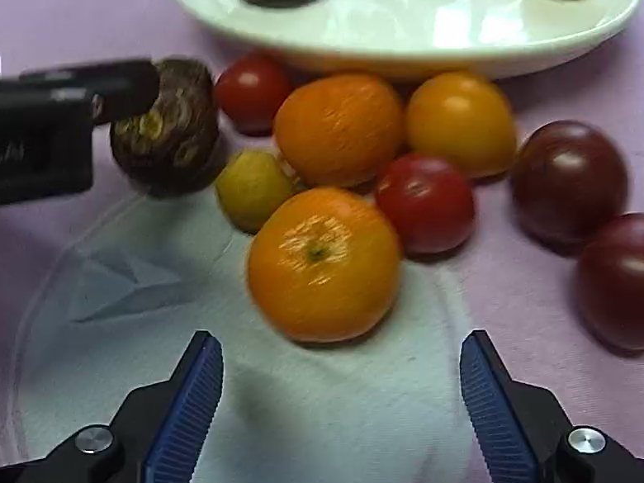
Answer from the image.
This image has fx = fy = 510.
If I pad the canvas so the red tomato at (x=424, y=196) ends up centred, which side needs no padding, right or left?
Answer:
left
Which way should a virtual pan shift the view, right or left, so that the red tomato at (x=424, y=196) drifts toward the edge?
Answer:
left
